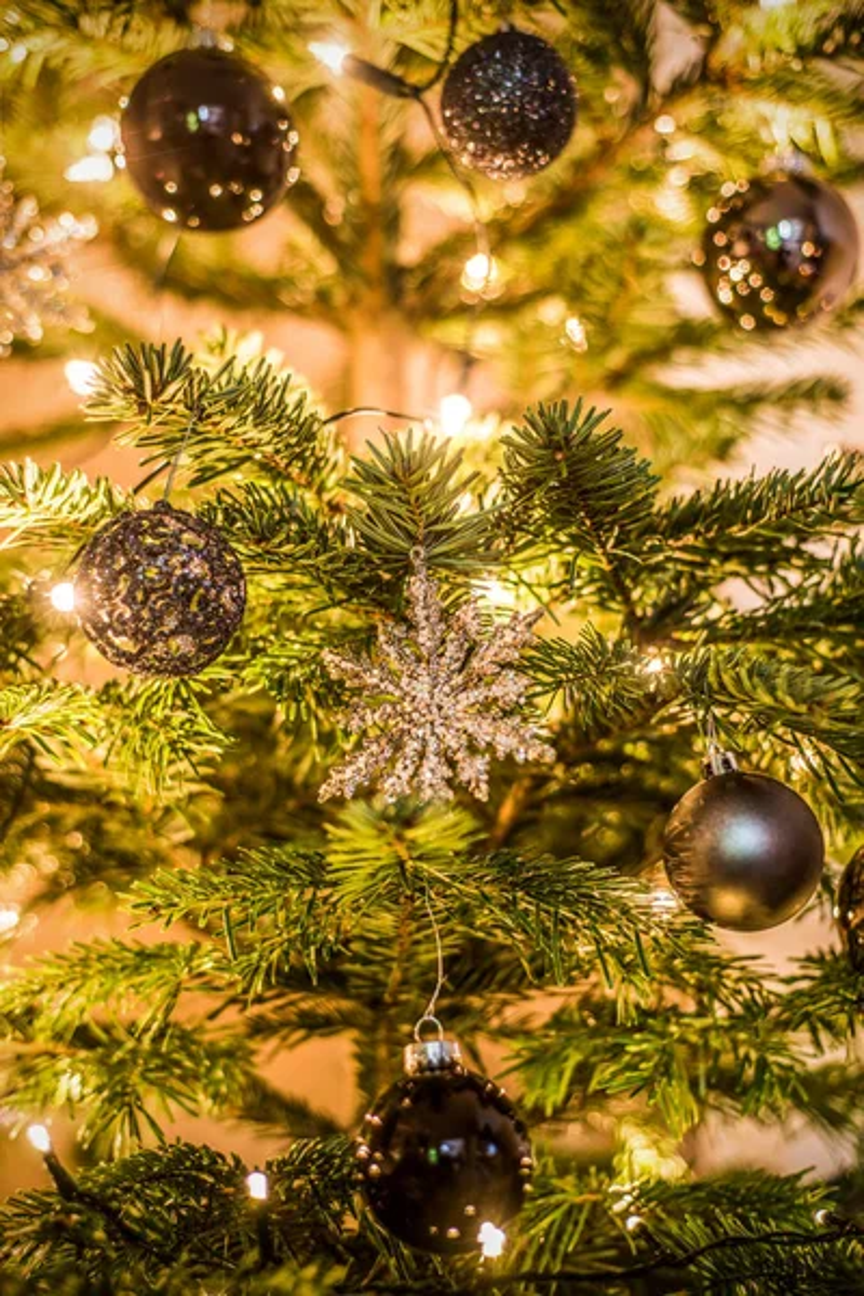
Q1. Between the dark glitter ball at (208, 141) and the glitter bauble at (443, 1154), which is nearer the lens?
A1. glitter bauble

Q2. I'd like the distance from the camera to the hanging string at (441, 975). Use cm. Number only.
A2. 56.3

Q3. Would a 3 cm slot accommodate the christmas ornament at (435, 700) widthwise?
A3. No

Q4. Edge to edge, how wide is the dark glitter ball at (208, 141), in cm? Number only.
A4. 6.6

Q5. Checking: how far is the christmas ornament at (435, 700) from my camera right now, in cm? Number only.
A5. 56.8

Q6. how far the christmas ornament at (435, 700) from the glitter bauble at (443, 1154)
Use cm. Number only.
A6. 14.5

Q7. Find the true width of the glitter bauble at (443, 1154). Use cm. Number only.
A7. 5.5

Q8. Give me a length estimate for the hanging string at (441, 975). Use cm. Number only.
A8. 5.3

